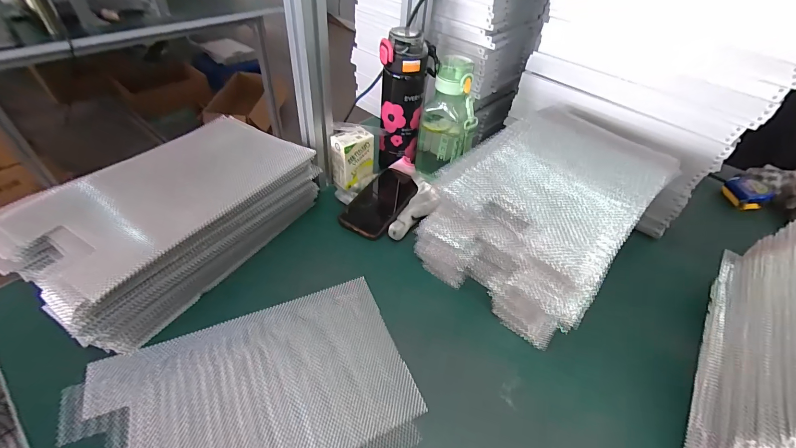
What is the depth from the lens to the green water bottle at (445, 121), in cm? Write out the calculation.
Edges: (452, 55), (436, 171)
Actual size across the line of sight ~ 20.7 cm
Size in the image = sqrt((452 - 436)**2 + (171 - 55)**2) = 117 px
Focal length ~ 340 px
Depth = focal length * actual size / size in the image = 340 * 20.7 / 117 = 60.2 cm
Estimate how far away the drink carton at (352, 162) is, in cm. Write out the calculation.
Edges: (347, 126), (347, 190)
Actual size across the line of sight ~ 11.6 cm
Size in the image = 190 - 126 = 64 px
Depth = focal length * actual size / size in the image = 340 * 11.6 / 64 = 61.6 cm
